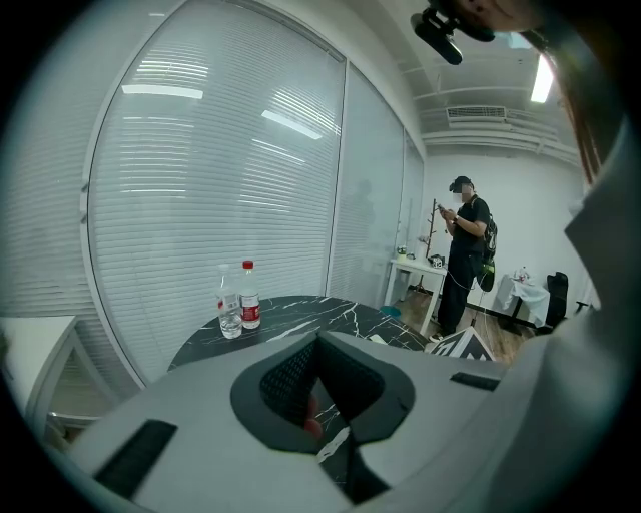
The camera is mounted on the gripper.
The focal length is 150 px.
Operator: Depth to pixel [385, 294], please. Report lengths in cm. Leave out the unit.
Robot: 171.6
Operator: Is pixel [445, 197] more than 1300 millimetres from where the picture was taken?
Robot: Yes.
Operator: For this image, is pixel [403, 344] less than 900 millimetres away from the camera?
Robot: Yes.
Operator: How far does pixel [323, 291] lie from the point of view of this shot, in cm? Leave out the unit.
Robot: 96.1
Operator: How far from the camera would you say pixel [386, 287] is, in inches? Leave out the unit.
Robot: 66.2
